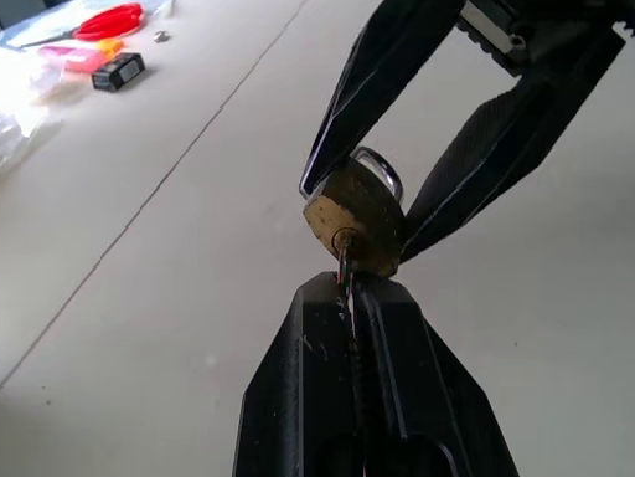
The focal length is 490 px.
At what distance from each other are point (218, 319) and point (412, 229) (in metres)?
0.125

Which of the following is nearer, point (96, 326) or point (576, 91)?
point (576, 91)

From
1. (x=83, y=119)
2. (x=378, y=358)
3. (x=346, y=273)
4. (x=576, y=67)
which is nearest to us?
(x=378, y=358)

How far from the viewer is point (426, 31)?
109 millimetres

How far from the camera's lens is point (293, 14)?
471 mm

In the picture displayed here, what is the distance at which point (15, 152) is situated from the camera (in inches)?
14.19

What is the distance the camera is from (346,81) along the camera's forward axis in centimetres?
10.7

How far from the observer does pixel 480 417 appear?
6.2 cm

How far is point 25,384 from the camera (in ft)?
0.665

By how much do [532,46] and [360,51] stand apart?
47mm

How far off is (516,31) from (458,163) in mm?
39

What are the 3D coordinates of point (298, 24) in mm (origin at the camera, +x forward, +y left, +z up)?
(449, 18, 195)

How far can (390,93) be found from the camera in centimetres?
10.7

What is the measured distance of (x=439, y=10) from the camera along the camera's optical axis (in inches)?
4.32

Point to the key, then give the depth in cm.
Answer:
(344,267), 9.1 cm

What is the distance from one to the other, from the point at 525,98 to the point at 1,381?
0.747ft

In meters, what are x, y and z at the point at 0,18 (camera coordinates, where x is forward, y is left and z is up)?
(0.815, 0.542, 0.378)
